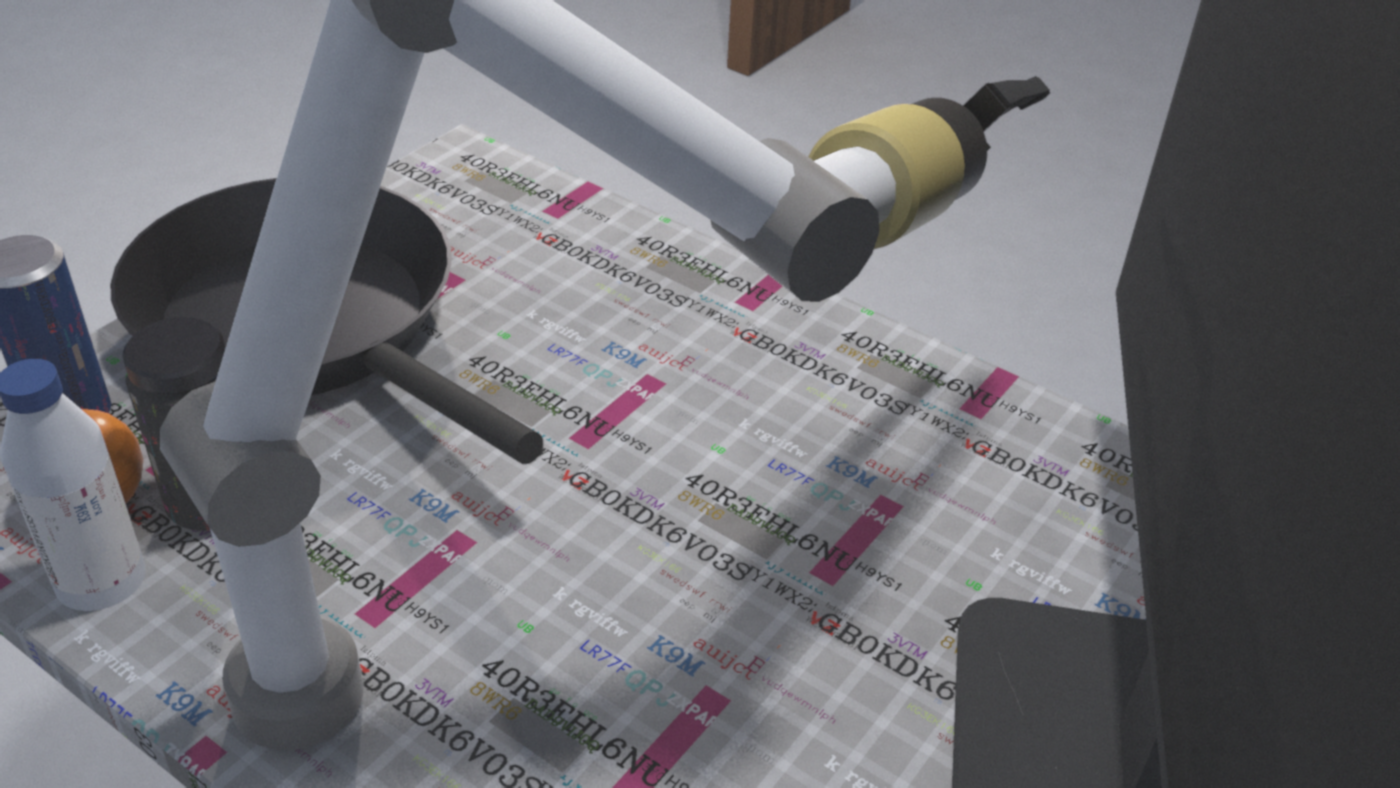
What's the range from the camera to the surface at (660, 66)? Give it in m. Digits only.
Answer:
2.704
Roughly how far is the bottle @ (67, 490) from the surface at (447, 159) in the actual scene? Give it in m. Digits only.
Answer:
0.532
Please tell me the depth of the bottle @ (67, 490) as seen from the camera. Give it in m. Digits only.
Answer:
0.762
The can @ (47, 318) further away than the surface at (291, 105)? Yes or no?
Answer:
no
